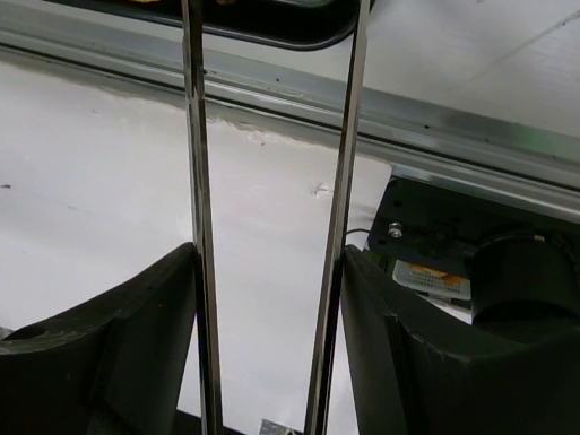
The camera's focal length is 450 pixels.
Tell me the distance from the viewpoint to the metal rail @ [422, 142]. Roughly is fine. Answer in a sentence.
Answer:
Along the camera's viewing axis, the metal rail @ [422, 142] is 282 mm out.
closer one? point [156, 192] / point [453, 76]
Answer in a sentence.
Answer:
The nearer to the camera, of point [156, 192] and point [453, 76], is point [453, 76].
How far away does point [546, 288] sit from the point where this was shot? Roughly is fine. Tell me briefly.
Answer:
The camera depth at point [546, 288] is 255 mm.
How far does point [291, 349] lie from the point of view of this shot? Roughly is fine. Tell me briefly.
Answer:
Point [291, 349] has a depth from the camera of 499 mm.
